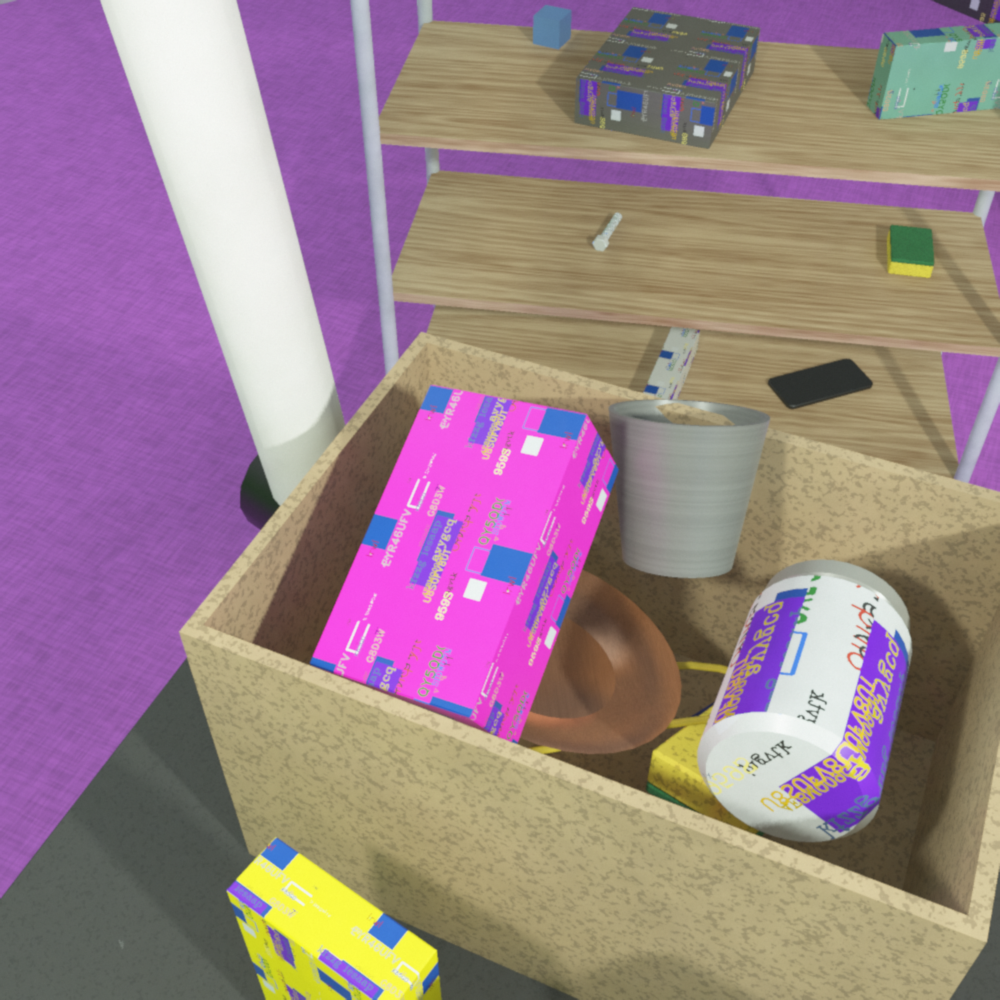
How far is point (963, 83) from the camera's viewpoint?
140.9cm

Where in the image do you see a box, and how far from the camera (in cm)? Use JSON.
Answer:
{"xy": [471, 559], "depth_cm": 57.2}

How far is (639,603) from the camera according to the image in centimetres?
81.5

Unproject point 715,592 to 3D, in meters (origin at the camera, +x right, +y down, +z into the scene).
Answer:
(0.141, 0.061, 0.776)

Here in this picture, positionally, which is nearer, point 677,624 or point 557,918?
point 557,918

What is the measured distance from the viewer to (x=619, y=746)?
2.049 ft

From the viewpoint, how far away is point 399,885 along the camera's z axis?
2.192 feet

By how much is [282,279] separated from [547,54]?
1.050 m

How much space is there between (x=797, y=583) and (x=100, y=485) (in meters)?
1.601

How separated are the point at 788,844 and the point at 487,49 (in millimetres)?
1175

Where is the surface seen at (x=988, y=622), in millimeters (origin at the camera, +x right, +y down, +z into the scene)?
(286, 72, 694)

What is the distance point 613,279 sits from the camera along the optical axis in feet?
5.212

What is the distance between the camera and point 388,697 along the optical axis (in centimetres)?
54.8

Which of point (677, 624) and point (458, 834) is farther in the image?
point (677, 624)

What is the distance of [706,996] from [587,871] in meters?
0.103

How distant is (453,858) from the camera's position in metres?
0.616

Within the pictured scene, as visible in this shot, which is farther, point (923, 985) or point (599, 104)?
point (599, 104)

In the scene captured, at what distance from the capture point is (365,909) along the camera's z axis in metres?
0.526
